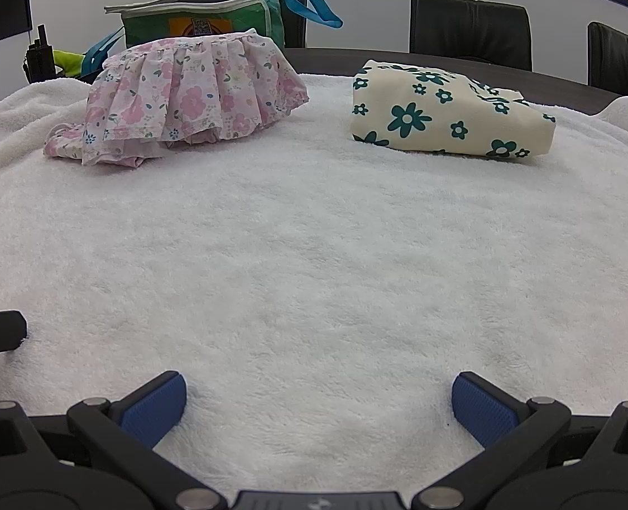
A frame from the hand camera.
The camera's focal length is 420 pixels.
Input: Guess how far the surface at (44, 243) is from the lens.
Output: Approximately 9.4 in.
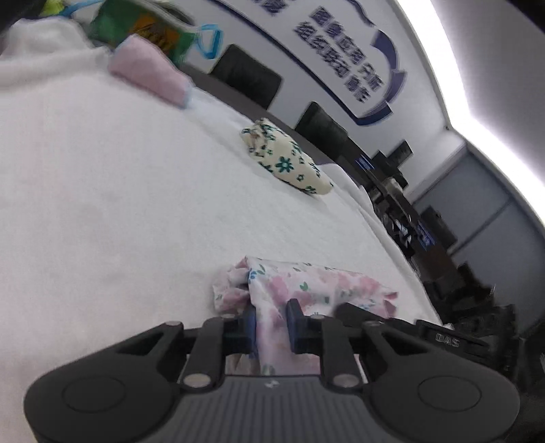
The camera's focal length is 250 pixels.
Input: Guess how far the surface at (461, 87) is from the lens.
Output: Approximately 90.1 in.
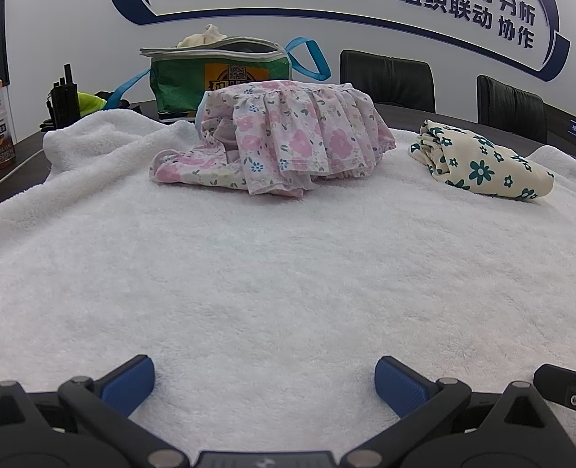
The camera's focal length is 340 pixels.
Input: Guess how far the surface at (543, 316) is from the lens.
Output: Approximately 7.3 in.
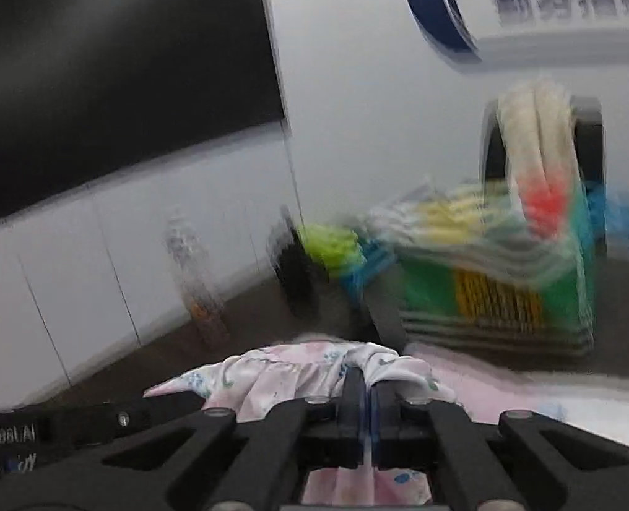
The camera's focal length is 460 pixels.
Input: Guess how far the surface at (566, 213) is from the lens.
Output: Approximately 21.9 in.
